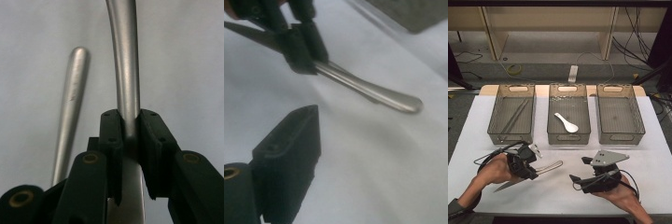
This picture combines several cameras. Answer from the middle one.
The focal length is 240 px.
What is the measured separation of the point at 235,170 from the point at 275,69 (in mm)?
234

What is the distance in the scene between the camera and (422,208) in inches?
6.64

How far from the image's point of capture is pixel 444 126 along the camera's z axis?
0.676 feet

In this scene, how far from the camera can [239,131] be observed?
243 millimetres

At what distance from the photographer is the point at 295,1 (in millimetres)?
203

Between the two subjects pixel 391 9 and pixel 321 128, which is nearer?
pixel 321 128

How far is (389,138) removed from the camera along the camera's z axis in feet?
0.69

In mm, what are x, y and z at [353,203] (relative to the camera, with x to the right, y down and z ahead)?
(13, 67, 181)

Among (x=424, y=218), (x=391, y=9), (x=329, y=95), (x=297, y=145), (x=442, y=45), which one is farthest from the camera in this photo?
(x=391, y=9)

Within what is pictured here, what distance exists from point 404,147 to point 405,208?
0.05 m

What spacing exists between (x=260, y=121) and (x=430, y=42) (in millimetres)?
210

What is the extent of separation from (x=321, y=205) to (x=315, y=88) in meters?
0.12

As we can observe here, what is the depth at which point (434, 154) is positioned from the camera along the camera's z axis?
19.2 centimetres

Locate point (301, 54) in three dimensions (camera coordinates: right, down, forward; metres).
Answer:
(-0.027, -0.047, 0.204)

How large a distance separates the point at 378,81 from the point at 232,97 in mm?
154

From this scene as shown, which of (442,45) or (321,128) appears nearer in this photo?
(321,128)

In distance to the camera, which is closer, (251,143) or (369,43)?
(251,143)

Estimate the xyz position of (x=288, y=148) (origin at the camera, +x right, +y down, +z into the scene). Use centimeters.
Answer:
(-1.3, 1.0, 7.2)

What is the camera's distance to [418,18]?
0.28 meters

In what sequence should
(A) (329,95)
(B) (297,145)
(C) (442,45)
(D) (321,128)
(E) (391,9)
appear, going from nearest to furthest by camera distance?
(B) (297,145)
(D) (321,128)
(A) (329,95)
(C) (442,45)
(E) (391,9)

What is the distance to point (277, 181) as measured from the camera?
2.75 inches

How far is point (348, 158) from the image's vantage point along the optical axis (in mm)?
205

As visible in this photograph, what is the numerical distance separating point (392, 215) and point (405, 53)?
0.18 meters
